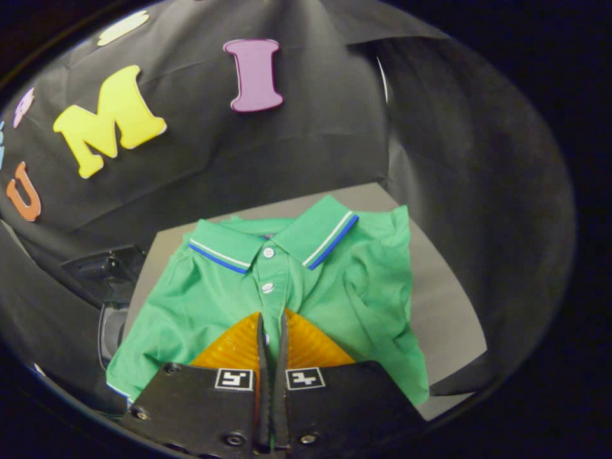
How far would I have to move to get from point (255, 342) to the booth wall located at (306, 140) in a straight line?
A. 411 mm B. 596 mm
B
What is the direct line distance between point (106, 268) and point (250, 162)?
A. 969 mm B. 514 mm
B
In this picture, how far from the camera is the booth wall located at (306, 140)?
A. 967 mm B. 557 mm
B
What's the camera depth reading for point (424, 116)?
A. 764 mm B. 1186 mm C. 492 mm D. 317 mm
D
